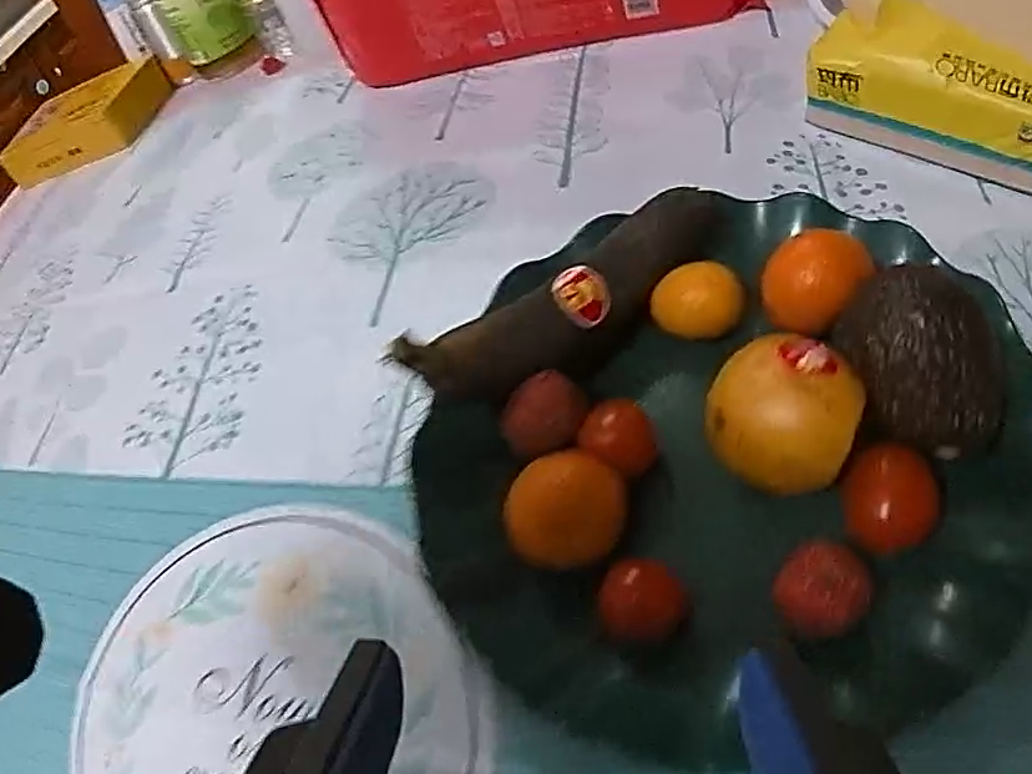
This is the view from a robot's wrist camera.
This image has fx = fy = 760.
Rotate this image 180 degrees: would the avocado @ (924, 350) then appear lower than the round red tomato @ (889, 480)?
(A) yes (B) no
A
If you guide a person facing the camera toward the avocado @ (924, 350) by clock directions, with 12 straight ahead, is it closer to 3 o'clock or 9 o'clock?
(A) 3 o'clock (B) 9 o'clock
B
If the left and right halves of the photo were swapped, would the yellow pomegranate @ (785, 406) end up in the right half?
(A) no (B) yes
A
To remove the round red tomato @ (889, 480) from the shot by discarding one half, left or right, which half goes?
(A) left (B) right
B
